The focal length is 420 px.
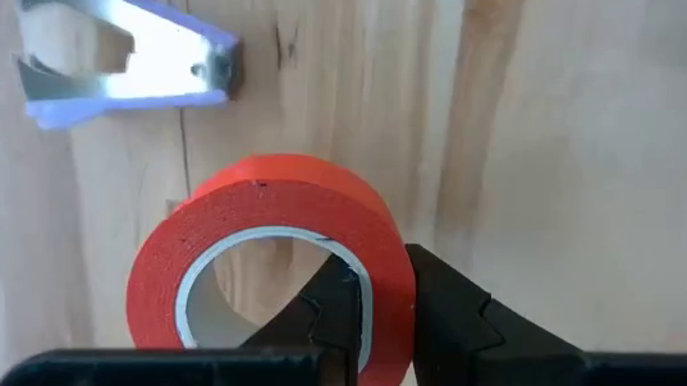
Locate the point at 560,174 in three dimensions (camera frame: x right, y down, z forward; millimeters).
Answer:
(67, -6, 128)

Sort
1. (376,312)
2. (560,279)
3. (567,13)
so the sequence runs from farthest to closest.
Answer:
(560,279) → (567,13) → (376,312)

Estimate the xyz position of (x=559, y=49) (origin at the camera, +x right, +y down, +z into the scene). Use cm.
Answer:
(6.2, -4.1, 11.9)

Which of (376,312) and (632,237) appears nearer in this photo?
(376,312)

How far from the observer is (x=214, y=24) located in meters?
0.124

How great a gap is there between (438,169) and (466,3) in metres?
0.048

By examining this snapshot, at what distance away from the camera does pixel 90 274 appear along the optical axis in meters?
0.150

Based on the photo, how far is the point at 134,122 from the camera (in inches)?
5.28

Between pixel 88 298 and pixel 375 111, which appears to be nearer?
pixel 375 111

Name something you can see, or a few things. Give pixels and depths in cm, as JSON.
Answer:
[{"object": "red tape roll", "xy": [268, 265], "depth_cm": 14.3}]

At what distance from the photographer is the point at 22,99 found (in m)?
0.135

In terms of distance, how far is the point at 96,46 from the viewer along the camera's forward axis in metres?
0.129

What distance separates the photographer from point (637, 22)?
0.378 feet

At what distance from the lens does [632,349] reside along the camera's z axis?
0.141 metres

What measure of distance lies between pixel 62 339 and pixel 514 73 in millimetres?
188

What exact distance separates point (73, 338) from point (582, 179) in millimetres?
191

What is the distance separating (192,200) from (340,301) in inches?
1.33

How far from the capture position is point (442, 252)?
5.41 inches
